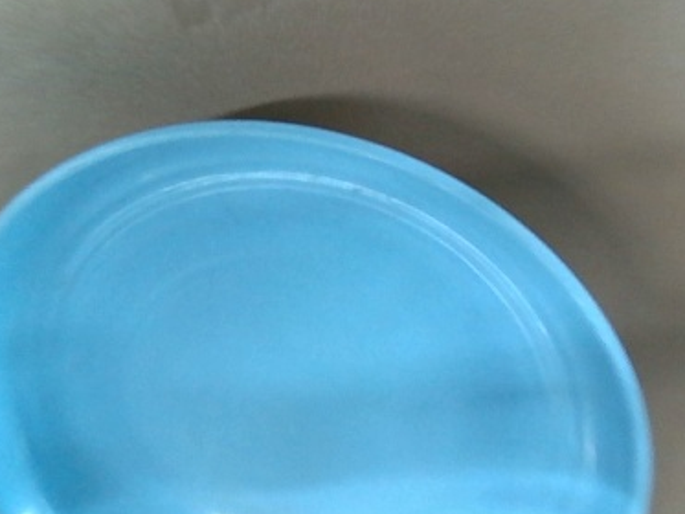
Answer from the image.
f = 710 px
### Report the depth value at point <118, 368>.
21.0 centimetres

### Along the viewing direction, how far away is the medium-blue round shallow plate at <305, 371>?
20.2 centimetres

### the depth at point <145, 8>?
17.3 centimetres

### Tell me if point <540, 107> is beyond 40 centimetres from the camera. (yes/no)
no

